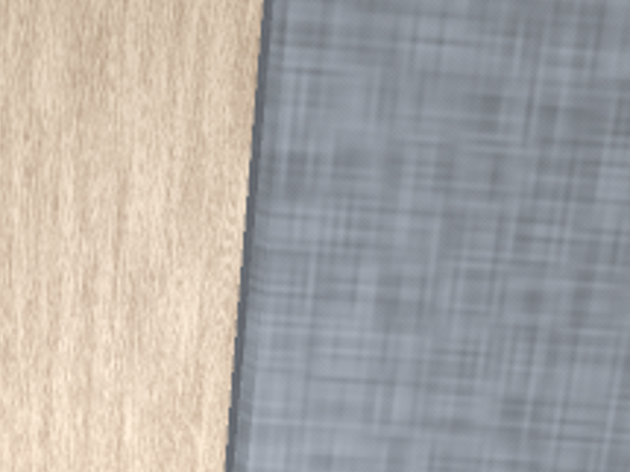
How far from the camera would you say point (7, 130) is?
0.915m
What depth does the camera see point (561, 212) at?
0.135m
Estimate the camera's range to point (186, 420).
1.039m
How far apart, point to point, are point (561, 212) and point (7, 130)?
0.865m
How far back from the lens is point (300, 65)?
0.124m
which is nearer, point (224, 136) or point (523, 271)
Point (523, 271)
